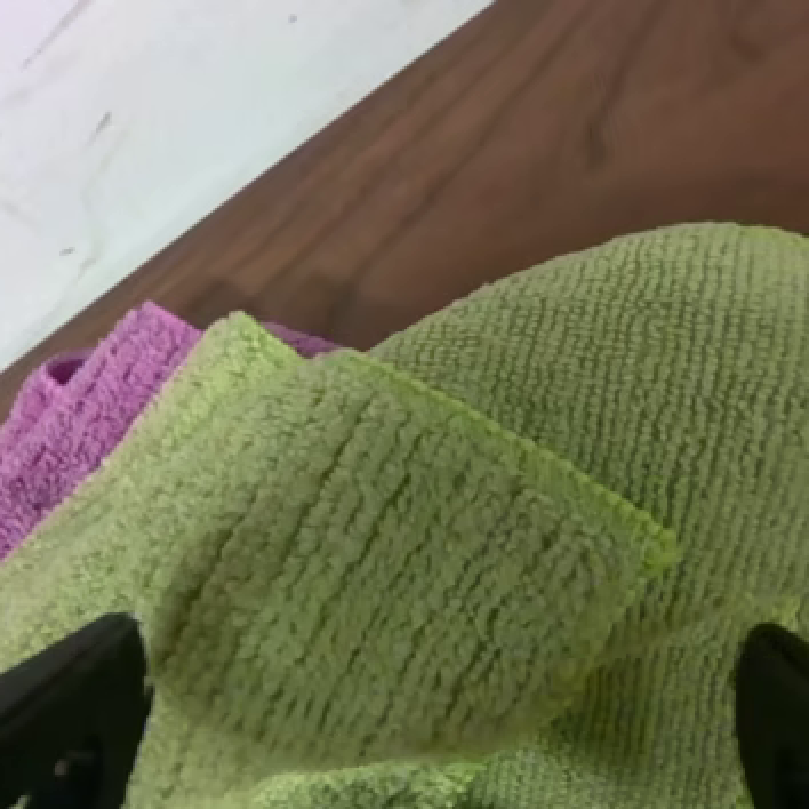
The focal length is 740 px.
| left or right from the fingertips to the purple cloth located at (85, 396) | Left. |
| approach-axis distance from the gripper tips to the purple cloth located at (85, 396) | 96 millimetres. |
